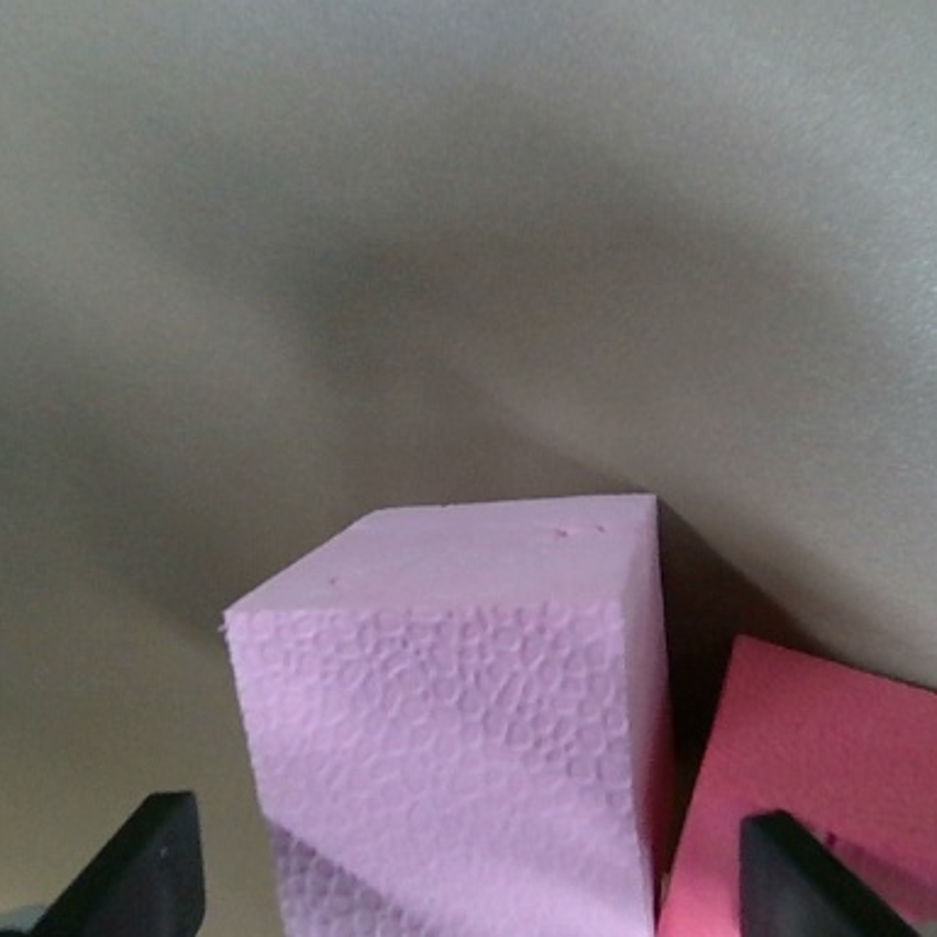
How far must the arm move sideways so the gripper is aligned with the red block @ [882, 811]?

About 6.1 cm to the right.

